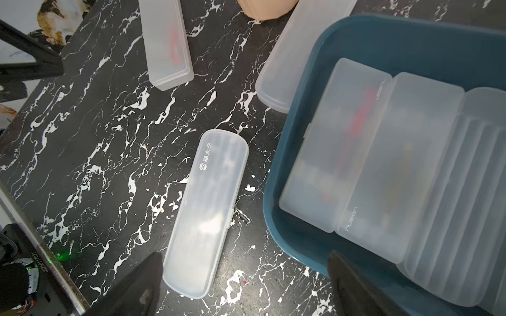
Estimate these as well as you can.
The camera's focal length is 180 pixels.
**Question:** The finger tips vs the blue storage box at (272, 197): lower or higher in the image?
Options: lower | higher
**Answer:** lower

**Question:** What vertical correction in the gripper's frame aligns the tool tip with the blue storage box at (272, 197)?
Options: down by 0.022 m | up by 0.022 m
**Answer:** down by 0.022 m

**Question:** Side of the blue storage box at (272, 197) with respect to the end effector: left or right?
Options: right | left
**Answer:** right

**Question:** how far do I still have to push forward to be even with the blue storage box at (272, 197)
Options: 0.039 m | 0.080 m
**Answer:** 0.080 m

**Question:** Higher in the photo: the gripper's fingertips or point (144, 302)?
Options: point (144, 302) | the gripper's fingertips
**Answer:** the gripper's fingertips

